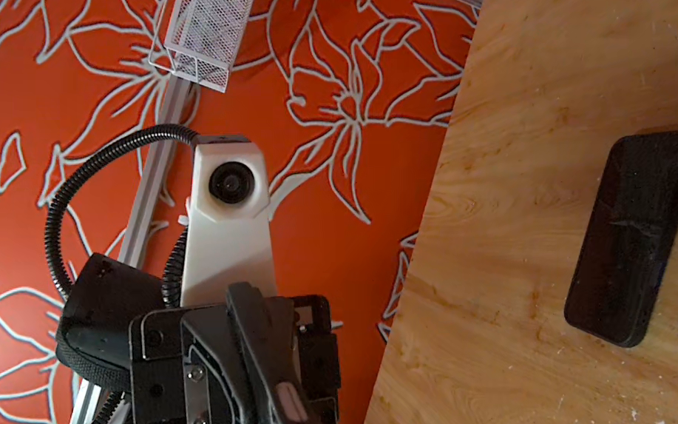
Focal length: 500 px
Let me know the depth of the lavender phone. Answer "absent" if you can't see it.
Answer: absent
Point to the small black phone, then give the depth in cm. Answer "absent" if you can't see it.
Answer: (631, 238), 38.7 centimetres
